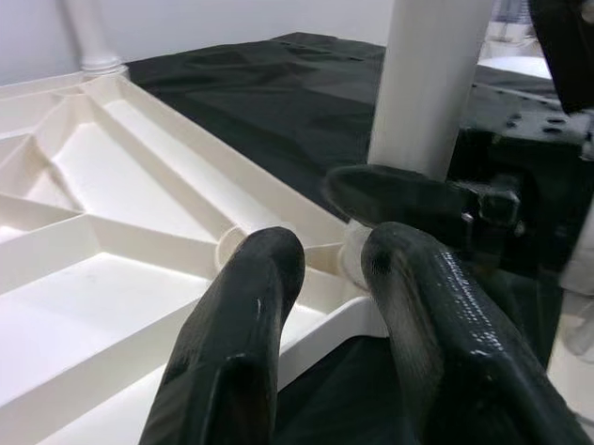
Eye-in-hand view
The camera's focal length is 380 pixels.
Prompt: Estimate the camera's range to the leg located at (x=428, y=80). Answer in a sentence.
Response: Relative to the camera, the leg located at (x=428, y=80) sits at a depth of 12.8cm.

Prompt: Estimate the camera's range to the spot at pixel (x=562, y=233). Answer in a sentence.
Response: Relative to the camera, the spot at pixel (x=562, y=233) sits at a depth of 11.4cm.

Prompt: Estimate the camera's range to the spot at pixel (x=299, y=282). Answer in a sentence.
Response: Relative to the camera, the spot at pixel (x=299, y=282) sits at a depth of 9.7cm.

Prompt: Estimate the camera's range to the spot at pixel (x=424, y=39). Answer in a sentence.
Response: Relative to the camera, the spot at pixel (x=424, y=39) sits at a depth of 11.8cm.

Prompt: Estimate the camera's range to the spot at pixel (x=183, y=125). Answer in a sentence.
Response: Relative to the camera, the spot at pixel (x=183, y=125) sits at a depth of 32.5cm.

